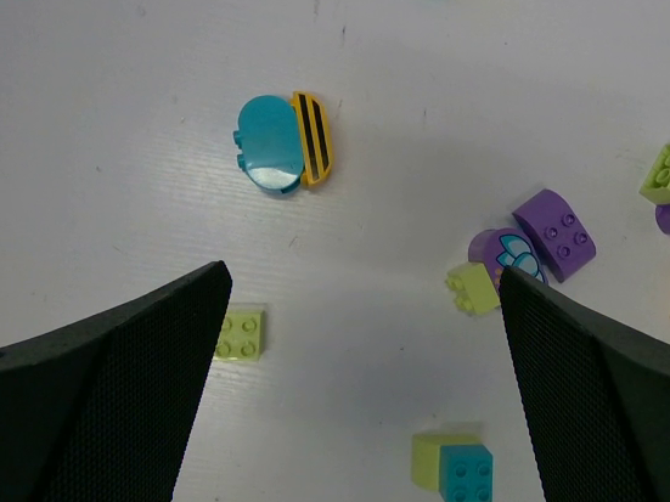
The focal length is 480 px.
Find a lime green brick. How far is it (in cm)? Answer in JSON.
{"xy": [468, 280], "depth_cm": 32.7}
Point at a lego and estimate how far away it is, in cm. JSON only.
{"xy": [562, 242], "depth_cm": 33.0}
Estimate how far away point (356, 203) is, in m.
0.349
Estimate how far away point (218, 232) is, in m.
0.334
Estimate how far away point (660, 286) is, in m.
0.379
